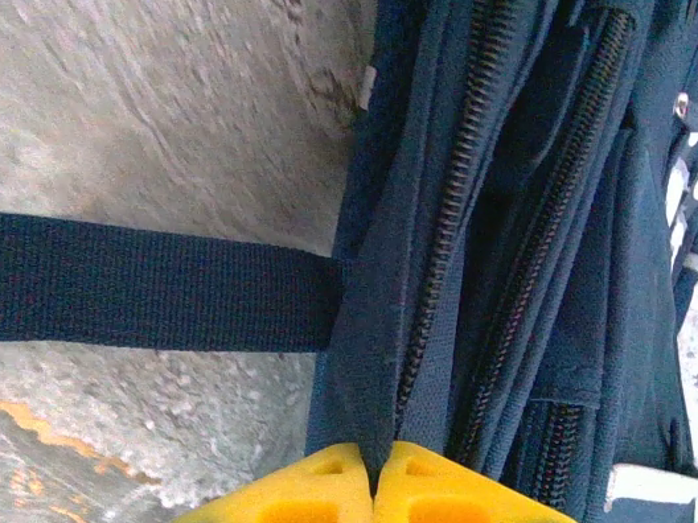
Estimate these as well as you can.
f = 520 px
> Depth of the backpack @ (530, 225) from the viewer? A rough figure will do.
12 centimetres
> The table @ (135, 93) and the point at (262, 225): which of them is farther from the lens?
The point at (262, 225)
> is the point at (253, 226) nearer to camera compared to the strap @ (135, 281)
No
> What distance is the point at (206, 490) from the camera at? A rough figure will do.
15 centimetres
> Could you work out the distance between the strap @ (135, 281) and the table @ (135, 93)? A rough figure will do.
4 centimetres
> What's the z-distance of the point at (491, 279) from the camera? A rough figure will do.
12 centimetres
